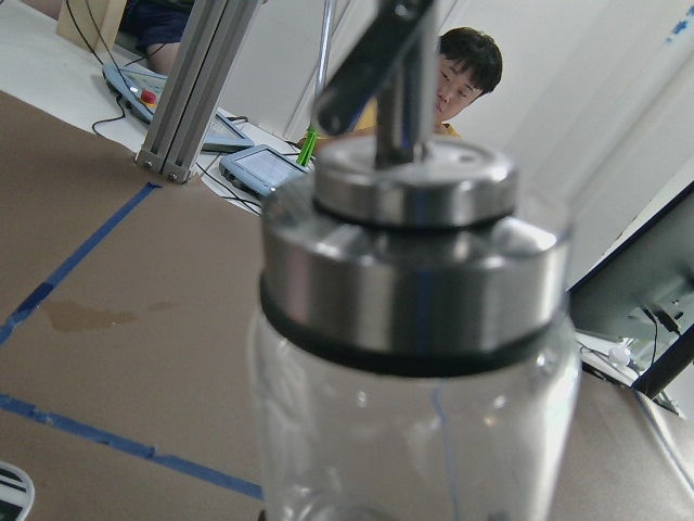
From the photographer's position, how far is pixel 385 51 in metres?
0.268

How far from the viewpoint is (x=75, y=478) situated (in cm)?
29.8

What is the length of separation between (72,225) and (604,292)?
2.474 feet

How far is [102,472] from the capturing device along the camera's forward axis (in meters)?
0.309

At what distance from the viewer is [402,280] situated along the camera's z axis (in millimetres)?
269

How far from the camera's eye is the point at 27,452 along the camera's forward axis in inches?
11.67

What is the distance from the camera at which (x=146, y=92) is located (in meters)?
0.993

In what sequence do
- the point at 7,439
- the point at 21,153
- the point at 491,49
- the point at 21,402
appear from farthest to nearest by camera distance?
1. the point at 491,49
2. the point at 21,153
3. the point at 21,402
4. the point at 7,439

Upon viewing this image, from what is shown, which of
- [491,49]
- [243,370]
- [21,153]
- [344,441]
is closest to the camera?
[344,441]

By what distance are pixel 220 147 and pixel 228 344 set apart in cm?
65.7

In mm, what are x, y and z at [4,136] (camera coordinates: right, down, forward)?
(-372, -133, 541)

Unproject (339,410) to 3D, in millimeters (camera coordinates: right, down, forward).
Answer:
(-4, 80, 265)

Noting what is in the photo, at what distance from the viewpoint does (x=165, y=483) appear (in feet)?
1.059

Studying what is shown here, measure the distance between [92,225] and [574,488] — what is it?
57.3cm

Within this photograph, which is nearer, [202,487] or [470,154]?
[202,487]

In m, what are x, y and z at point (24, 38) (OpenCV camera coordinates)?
(-0.671, -0.457, 1.033)

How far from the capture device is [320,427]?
26.8cm

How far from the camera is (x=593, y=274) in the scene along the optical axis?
0.764 m

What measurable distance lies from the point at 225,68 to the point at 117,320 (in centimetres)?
31.4

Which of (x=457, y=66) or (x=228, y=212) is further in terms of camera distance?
(x=457, y=66)

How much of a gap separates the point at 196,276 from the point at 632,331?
813mm

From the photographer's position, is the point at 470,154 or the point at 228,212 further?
the point at 228,212

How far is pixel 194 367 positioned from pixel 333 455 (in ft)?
0.631
